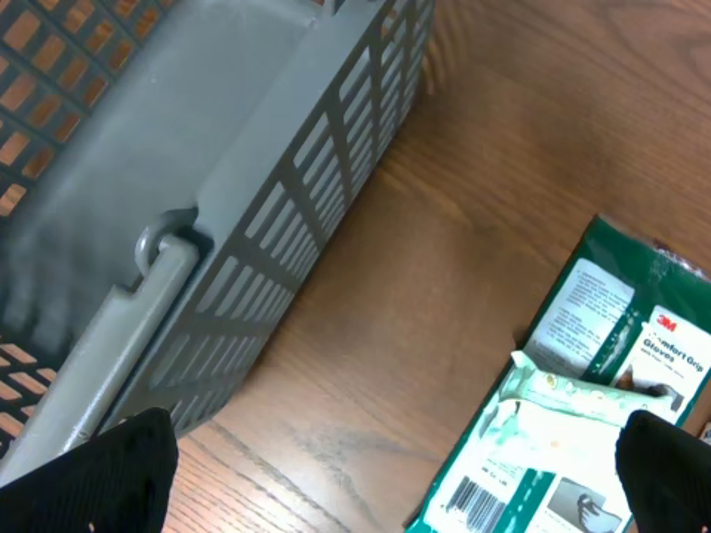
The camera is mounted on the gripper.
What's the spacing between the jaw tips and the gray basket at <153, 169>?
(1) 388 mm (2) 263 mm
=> 1
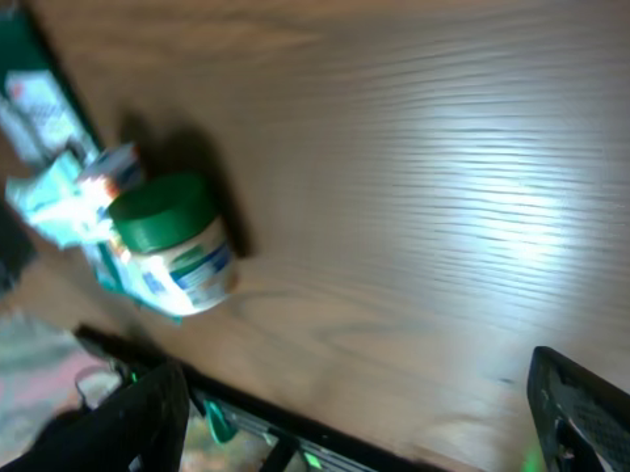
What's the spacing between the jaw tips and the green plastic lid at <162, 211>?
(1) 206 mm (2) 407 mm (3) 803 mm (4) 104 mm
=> 1
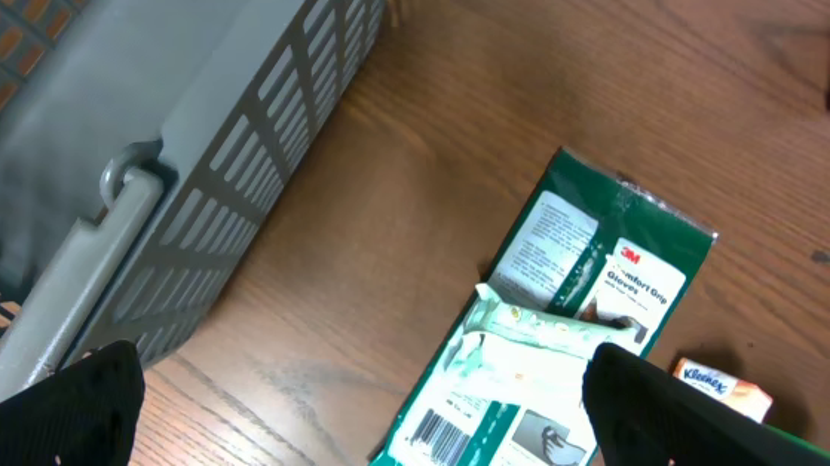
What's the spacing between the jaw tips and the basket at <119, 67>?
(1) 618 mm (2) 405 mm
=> 2
